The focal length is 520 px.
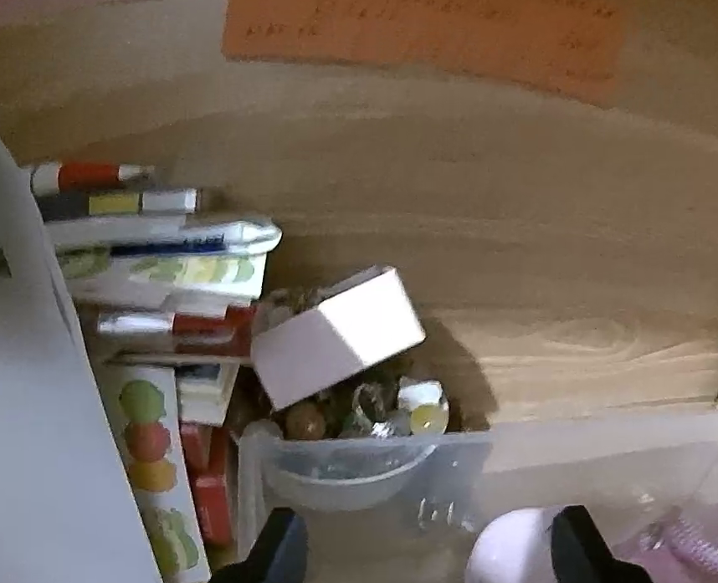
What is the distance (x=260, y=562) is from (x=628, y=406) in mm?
343

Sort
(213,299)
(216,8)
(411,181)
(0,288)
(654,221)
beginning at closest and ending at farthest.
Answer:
(0,288)
(213,299)
(216,8)
(411,181)
(654,221)

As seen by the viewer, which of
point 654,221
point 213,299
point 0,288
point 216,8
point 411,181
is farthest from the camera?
point 654,221

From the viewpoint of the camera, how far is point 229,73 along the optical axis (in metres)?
0.233

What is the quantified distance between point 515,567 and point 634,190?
0.232 m

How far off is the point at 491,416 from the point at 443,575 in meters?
0.140

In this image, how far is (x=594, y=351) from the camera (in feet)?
1.064

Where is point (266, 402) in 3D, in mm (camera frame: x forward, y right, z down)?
(223, -42, 48)

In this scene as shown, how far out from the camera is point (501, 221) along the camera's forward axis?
28.1 cm

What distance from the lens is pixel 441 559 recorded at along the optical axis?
21.8cm

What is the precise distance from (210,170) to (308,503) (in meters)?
0.167

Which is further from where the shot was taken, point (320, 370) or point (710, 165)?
point (710, 165)

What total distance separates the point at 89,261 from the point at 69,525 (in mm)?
102

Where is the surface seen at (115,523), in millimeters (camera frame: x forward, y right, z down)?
(167, -97, 83)

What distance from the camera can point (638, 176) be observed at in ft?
0.912

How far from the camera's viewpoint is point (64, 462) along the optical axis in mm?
153

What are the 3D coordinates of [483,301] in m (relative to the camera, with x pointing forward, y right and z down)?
(0.300, 0.073, 0.005)

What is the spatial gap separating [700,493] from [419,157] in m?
0.246

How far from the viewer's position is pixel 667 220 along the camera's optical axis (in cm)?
29.1

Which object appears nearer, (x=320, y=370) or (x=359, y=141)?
(x=320, y=370)

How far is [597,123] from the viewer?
0.862 feet

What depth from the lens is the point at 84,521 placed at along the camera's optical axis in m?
0.165

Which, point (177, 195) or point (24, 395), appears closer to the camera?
point (24, 395)
